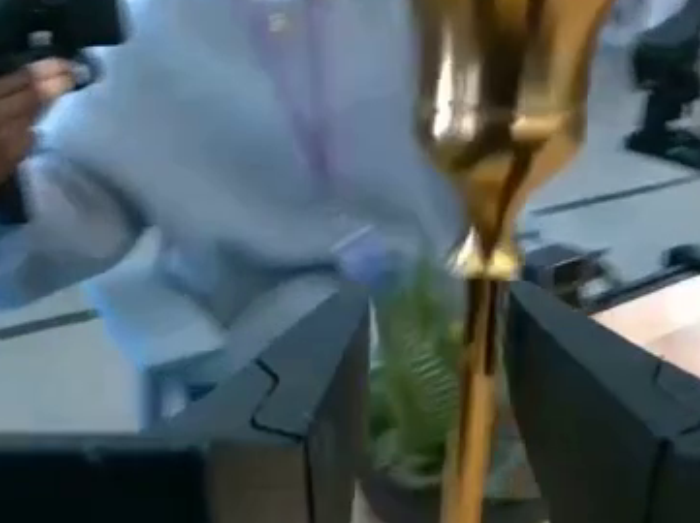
**Question:** How should I move — left/right, up/down — so the gripper aims at the gold candle stick holder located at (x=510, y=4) in cm?
**Answer:** Move the gripper 0.8 centimeters right and 5.1 centimeters up.

